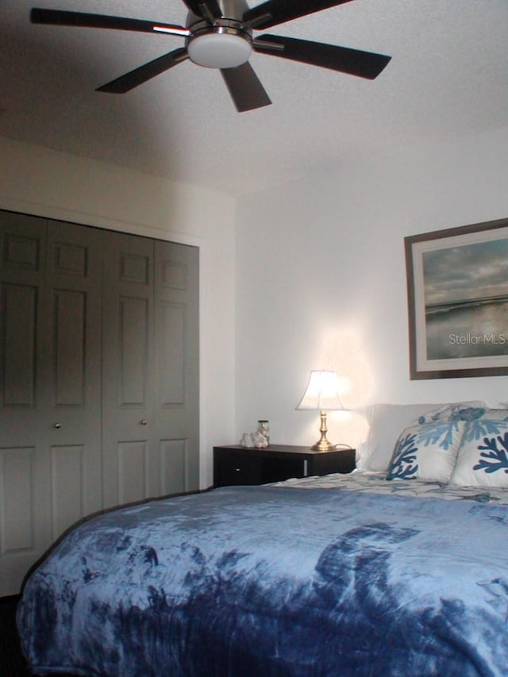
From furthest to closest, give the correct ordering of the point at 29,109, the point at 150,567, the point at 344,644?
the point at 29,109 → the point at 150,567 → the point at 344,644

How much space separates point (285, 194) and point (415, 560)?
3.45m

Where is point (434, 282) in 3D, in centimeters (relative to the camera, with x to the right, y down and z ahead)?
(98, -30, 395)

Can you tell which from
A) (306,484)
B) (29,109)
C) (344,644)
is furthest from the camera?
(29,109)

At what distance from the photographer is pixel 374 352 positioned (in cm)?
423

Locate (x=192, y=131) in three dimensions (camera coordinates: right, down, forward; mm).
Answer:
(-327, -1101, 3875)

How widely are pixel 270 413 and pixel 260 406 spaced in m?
0.10

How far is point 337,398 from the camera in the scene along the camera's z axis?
167 inches

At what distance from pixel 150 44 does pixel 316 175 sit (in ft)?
5.97

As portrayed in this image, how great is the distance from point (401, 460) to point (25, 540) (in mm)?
2044

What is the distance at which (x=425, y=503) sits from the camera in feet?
7.50

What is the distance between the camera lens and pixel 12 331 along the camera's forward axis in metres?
3.90

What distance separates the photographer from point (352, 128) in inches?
151

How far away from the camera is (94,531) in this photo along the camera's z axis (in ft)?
7.56

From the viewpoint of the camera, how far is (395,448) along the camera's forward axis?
3395mm

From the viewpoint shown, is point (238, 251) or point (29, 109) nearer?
point (29, 109)

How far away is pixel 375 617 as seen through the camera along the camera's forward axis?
1.56 metres

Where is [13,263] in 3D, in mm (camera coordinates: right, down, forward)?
(-1295, -402, 3932)

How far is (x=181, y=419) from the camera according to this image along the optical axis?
4.69m

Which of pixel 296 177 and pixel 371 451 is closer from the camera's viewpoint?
pixel 371 451

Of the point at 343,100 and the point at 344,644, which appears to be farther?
the point at 343,100

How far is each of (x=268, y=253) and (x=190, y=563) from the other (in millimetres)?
3157

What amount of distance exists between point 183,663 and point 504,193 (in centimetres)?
285
